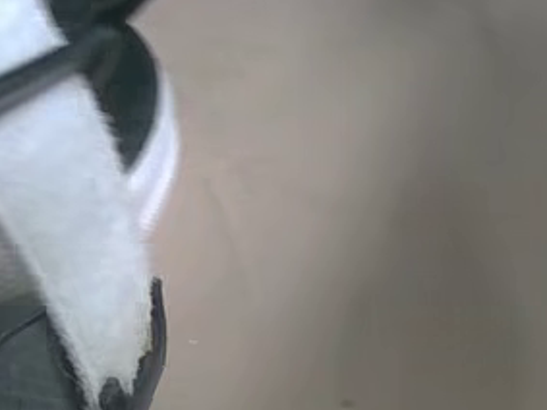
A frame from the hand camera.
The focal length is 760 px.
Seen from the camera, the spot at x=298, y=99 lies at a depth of 7.3 in.
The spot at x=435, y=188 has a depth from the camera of 6.6 in.
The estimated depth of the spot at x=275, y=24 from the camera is 8.2 in.
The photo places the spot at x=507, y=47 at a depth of 8.6 in.
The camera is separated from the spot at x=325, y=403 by 4.8 in.
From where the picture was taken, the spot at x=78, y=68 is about 3.5 in away.
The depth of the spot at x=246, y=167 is 6.4 in.
